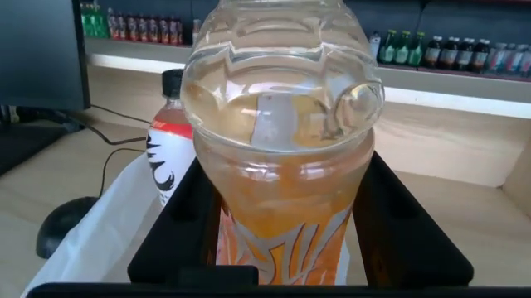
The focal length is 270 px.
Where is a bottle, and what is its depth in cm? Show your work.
Position in the image: (432, 54)
Edge pixels: (428, 67), (438, 36)
Size in the image = sqrt((438 - 428)**2 + (67 - 36)**2) = 33 px
Real size ~ 17.7 cm
Distance = focal length * real size / size in the image = 270 * 17.7 / 33 = 144.8 cm
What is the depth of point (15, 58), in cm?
39.3
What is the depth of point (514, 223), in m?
0.39
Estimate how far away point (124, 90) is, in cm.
57.6
